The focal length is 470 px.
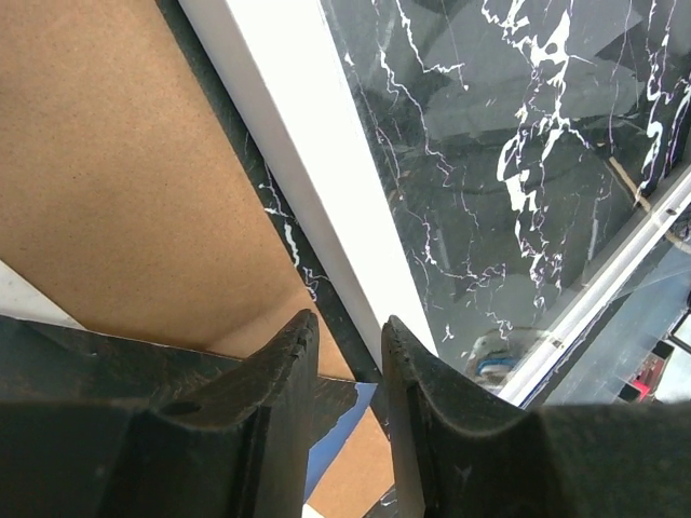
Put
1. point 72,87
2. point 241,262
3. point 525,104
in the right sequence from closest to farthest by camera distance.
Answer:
point 72,87 < point 241,262 < point 525,104

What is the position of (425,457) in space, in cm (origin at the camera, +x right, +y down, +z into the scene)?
(1.1, 2.6, 6.0)

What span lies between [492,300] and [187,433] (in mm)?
254

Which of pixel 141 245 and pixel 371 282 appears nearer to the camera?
pixel 141 245

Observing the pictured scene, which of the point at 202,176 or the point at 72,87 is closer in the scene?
the point at 72,87

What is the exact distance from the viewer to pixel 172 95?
0.350 feet

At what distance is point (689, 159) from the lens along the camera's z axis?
0.380m

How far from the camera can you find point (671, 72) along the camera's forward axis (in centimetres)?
29.5

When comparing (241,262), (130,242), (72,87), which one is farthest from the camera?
(241,262)

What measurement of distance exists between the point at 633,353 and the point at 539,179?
60.4 centimetres

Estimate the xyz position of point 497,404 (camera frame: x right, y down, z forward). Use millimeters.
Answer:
(25, 24, 76)

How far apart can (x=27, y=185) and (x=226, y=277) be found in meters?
0.057

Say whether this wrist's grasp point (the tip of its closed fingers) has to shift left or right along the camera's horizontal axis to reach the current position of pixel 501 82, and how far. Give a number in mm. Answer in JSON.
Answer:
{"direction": "right", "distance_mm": 62}

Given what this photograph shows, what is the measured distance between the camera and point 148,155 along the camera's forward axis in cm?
10.9

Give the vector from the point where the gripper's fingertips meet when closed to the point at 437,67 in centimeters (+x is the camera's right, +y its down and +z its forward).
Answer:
(3.1, -8.5, 1.1)

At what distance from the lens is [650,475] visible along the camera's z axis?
3.0 cm

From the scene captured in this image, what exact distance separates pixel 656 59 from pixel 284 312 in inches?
10.70

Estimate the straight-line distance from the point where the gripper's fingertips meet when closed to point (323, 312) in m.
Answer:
0.030

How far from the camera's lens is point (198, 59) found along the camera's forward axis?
0.355 ft

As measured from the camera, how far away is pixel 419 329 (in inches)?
7.56

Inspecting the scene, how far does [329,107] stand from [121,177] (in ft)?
0.166

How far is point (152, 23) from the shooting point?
0.321 feet

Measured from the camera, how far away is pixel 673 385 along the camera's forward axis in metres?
2.173

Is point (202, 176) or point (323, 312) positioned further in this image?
point (323, 312)

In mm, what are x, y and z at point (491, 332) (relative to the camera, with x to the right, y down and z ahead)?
(94, 47, 297)

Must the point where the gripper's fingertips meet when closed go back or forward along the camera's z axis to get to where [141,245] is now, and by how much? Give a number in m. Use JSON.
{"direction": "back", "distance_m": 0.031}

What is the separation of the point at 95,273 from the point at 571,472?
4.43 inches
